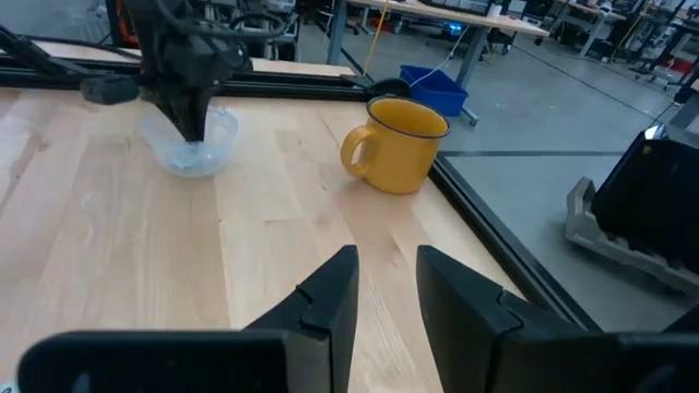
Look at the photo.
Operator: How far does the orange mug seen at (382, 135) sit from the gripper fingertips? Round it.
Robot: 33 centimeters
